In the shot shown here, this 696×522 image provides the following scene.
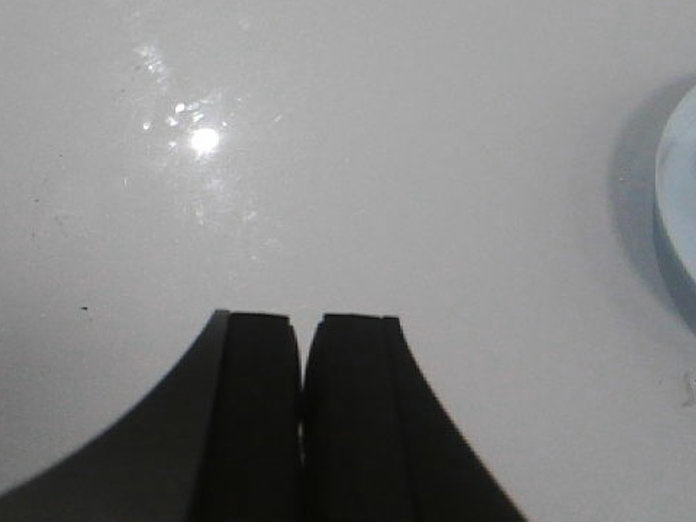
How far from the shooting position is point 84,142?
40.3 centimetres

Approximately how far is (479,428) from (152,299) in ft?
0.59

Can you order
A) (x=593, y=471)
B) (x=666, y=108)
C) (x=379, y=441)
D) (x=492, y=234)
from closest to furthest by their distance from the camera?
(x=379, y=441)
(x=593, y=471)
(x=492, y=234)
(x=666, y=108)

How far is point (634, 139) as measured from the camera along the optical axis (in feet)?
1.37

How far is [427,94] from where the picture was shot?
1.386ft

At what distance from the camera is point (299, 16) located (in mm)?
437

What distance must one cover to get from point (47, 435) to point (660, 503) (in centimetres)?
29.5

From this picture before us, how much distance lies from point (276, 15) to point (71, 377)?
0.25 m

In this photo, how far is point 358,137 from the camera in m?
0.41

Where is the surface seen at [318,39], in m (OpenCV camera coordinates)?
(-0.018, -0.137, 0.432)

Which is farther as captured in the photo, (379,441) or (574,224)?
(574,224)

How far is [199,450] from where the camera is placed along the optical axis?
8.0cm

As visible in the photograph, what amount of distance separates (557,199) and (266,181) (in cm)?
16.3

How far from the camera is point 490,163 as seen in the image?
409mm

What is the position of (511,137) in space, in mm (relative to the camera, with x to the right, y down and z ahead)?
(95, -72, 415)

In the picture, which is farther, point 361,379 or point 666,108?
point 666,108

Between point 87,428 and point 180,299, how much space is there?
3.02 inches

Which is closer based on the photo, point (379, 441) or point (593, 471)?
point (379, 441)

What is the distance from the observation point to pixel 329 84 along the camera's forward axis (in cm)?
42.2

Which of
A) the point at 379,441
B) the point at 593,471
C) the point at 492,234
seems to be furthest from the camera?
the point at 492,234

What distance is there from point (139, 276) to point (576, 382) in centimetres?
23.2

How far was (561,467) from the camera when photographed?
1.177 ft

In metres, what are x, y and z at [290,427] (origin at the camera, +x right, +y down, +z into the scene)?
(-0.007, 0.020, 0.087)
